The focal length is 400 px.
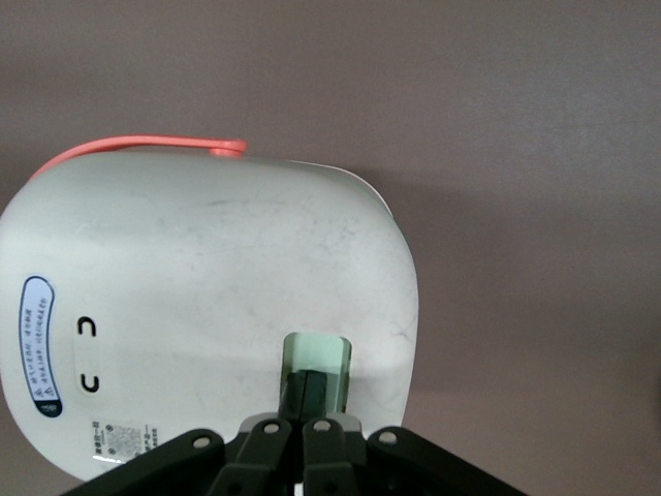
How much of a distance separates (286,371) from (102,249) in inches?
3.32

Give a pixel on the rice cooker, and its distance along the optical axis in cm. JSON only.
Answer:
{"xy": [196, 300], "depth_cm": 15.1}

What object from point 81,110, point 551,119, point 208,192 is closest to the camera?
point 208,192

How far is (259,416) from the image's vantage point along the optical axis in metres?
0.12

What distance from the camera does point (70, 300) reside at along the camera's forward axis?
0.16 metres

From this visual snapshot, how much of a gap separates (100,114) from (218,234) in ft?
0.85

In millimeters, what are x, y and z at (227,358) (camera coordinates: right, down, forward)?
(-42, 43, 156)

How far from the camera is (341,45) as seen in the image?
29.7 centimetres

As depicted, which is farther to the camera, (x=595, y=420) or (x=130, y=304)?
(x=595, y=420)

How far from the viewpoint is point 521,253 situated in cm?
31.7

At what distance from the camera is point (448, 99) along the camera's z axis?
11.69 inches

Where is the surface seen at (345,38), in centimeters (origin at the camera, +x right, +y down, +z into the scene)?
(0.8, -15.7, 29.5)

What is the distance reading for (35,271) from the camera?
15.4 cm

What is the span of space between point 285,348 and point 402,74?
0.23m

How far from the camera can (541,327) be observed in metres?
0.33

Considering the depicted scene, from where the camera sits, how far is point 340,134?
0.31 m

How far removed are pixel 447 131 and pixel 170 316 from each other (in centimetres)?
24.0

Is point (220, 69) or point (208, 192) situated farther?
point (220, 69)

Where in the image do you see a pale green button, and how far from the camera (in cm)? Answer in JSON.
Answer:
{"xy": [318, 357], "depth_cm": 15.4}
